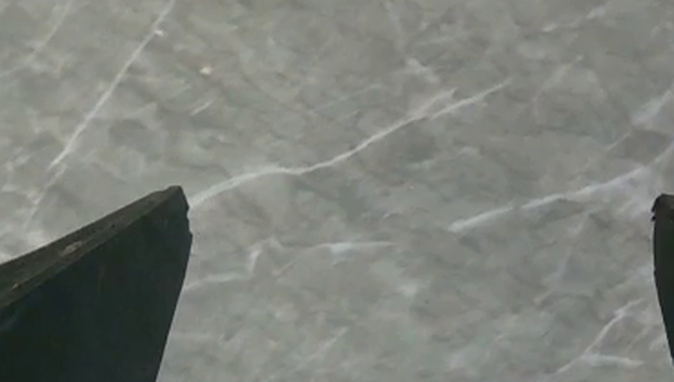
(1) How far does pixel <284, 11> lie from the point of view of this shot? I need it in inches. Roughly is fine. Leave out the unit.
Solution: 10
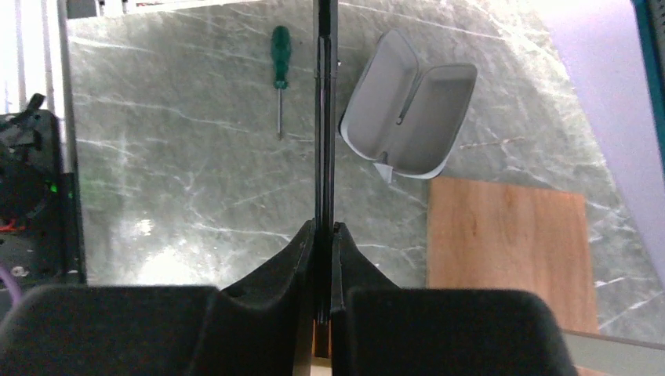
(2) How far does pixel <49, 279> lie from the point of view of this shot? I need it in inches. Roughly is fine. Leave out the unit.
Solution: 14
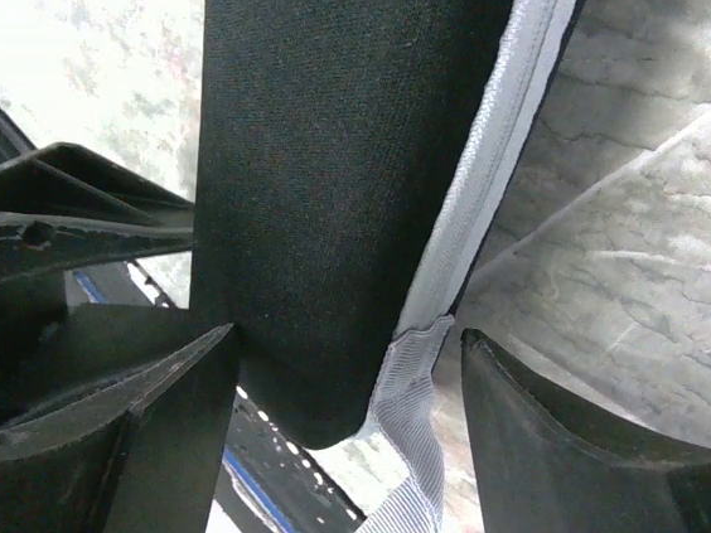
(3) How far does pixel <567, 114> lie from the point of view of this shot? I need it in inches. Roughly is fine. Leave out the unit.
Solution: 5
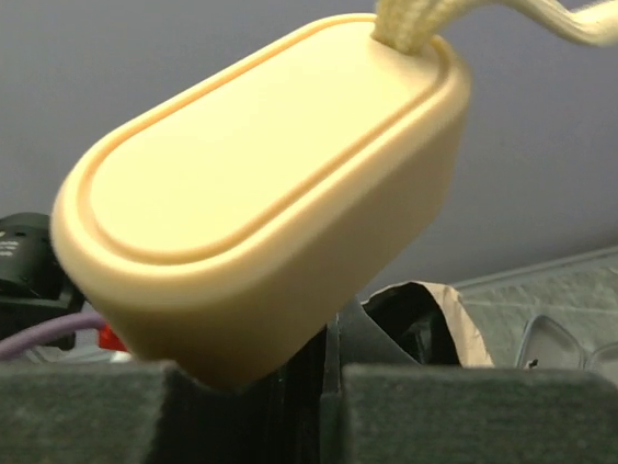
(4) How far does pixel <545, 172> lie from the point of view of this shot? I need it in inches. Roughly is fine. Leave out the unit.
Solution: 26
